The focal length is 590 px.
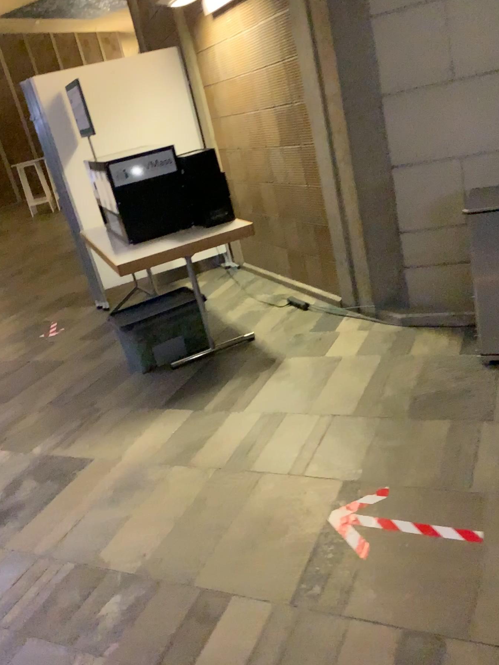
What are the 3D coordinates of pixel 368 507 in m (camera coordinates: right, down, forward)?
(0.42, 0.62, 2.12)

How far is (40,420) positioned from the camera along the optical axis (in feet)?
11.3

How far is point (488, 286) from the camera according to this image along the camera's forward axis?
2.79 meters

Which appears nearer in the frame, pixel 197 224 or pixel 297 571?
pixel 297 571

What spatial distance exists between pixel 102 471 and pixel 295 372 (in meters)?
1.14

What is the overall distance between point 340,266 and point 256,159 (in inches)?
46.6

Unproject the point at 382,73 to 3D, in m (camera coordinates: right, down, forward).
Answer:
(0.72, -1.42, 3.21)

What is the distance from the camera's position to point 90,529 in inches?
93.0

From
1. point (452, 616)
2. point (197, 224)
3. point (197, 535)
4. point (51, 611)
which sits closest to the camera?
point (452, 616)

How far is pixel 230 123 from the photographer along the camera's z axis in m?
4.51

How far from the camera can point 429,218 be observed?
3430 mm

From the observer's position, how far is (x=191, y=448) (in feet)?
9.08

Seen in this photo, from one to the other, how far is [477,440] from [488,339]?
2.36ft

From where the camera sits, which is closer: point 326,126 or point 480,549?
point 480,549

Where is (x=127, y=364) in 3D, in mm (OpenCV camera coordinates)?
(-775, 203, 3769)

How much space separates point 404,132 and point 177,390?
193 cm

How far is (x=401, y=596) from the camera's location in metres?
1.73

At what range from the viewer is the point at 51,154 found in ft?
16.2

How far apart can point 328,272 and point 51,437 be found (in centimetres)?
202

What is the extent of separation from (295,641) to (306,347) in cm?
203

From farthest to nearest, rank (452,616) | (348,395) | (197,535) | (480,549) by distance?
(348,395), (197,535), (480,549), (452,616)

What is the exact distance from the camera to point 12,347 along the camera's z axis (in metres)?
4.83

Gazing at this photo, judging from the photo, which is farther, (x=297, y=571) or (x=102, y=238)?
(x=102, y=238)
